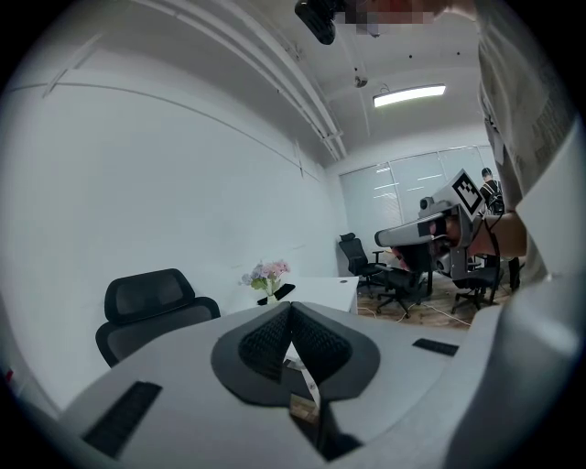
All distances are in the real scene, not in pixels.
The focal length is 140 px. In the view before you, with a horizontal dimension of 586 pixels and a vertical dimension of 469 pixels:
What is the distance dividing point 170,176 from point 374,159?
10.508 ft

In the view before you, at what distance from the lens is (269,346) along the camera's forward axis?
7.0 centimetres

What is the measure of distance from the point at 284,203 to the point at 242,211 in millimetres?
551

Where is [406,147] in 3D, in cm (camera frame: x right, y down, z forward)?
(231.3, -172.5, 197.9)

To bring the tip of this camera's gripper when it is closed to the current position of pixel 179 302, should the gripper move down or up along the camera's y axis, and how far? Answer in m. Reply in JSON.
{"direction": "down", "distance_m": 0.222}

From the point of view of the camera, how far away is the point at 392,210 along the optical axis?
7.559ft

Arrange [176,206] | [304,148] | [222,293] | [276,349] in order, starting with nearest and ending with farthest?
1. [276,349]
2. [176,206]
3. [222,293]
4. [304,148]

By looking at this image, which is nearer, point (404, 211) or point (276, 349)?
point (276, 349)

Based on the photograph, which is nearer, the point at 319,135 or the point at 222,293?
the point at 222,293

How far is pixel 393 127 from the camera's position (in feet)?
6.696

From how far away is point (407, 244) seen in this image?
154mm

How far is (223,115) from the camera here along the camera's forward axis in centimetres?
84.8

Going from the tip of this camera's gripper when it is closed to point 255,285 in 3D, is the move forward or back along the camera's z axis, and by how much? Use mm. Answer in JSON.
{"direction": "forward", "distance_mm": 590}

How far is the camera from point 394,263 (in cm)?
219.6

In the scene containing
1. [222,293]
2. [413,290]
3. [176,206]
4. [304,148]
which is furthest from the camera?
[304,148]

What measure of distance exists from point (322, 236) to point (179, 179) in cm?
193.1

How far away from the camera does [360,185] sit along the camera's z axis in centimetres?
259.6

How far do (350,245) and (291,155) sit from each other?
1936mm

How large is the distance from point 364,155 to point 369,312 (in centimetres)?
290.5

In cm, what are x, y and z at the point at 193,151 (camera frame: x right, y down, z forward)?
(-57.3, -49.1, 65.2)

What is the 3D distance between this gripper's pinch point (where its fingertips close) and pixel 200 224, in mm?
752

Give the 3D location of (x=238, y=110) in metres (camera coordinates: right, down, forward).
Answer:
(-0.481, -1.155, 0.989)

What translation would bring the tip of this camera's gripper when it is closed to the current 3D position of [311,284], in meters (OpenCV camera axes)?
(0.180, 0.389, 1.048)

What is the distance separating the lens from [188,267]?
1.911 ft

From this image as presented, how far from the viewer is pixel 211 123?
0.748 metres

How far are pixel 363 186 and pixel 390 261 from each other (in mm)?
1584

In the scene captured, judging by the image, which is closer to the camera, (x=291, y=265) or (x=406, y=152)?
(x=291, y=265)
